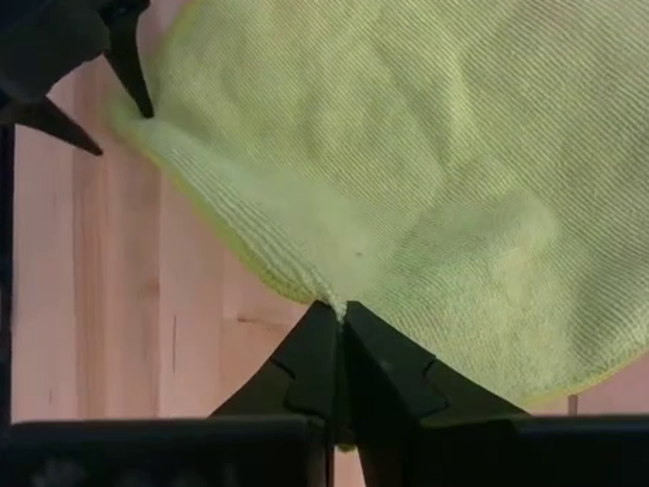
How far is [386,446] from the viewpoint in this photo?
7.3cm

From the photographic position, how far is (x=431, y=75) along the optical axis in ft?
0.709

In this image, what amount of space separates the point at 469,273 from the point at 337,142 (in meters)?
0.090

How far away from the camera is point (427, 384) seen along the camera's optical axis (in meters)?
0.067

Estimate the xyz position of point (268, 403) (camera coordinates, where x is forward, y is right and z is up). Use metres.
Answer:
(0.060, -0.007, -0.021)

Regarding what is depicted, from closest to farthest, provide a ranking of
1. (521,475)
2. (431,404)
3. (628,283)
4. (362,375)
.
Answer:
(521,475), (431,404), (362,375), (628,283)

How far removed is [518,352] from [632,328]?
4.2cm

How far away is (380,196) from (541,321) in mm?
89

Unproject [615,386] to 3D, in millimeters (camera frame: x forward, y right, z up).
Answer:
(196, 124, -61)

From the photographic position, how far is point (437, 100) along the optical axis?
21.5 cm

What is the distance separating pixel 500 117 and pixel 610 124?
43mm

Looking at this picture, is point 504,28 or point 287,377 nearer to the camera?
point 287,377

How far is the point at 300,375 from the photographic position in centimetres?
6.8

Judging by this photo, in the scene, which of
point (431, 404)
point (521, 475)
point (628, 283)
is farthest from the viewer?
point (628, 283)

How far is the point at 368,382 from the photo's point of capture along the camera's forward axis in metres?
0.081

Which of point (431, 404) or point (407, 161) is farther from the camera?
point (407, 161)

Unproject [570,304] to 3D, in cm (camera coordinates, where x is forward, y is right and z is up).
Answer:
(19.2, 10.2, -2.5)

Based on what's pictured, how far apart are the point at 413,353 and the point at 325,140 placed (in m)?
0.167

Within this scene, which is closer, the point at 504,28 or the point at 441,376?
the point at 441,376

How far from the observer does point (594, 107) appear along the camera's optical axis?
0.195 meters

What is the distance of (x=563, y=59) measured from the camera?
19.8 cm

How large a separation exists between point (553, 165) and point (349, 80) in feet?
0.337

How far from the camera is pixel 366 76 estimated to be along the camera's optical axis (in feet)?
0.739
